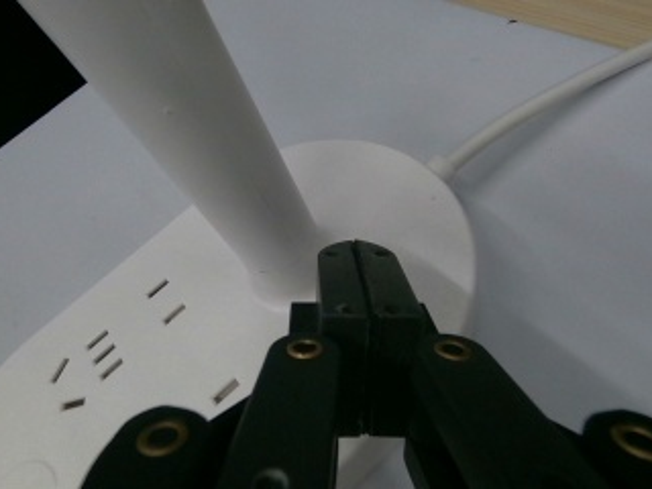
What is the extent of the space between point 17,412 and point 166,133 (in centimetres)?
11.4

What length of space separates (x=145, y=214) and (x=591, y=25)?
23.3 centimetres

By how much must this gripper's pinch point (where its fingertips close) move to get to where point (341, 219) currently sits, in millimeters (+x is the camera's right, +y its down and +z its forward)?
(1, -14, 25)

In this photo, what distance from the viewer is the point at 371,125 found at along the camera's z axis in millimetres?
201

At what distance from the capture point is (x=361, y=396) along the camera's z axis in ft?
0.244

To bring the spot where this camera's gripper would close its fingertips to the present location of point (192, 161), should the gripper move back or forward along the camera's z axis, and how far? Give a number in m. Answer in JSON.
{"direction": "back", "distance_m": 0.032}

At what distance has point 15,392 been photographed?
136 millimetres

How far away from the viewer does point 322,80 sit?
0.227 meters

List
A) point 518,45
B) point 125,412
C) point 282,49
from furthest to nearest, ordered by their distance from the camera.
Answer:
1. point 282,49
2. point 518,45
3. point 125,412

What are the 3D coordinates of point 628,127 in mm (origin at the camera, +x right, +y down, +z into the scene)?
(109, -42, 163)

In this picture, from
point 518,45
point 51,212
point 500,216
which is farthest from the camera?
point 51,212

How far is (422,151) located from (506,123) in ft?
0.108

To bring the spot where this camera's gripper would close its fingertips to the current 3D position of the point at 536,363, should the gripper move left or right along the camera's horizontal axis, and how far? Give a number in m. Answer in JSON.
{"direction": "right", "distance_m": 0.057}

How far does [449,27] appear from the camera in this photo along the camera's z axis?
22.1cm

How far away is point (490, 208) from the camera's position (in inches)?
6.33

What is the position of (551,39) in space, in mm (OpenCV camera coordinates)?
(99, -90, 198)

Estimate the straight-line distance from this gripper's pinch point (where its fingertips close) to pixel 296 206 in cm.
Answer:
2.0

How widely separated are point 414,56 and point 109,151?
172 millimetres

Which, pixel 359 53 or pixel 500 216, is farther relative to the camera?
pixel 359 53

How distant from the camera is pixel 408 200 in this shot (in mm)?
135

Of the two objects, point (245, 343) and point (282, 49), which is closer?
point (245, 343)

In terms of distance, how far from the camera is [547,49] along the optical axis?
0.196 metres

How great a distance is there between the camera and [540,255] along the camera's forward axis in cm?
14.7

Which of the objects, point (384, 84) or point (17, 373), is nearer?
point (17, 373)

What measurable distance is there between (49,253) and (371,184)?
0.552ft

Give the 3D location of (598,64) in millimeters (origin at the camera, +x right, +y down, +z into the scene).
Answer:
(106, -71, 177)

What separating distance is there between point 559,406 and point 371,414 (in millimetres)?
74
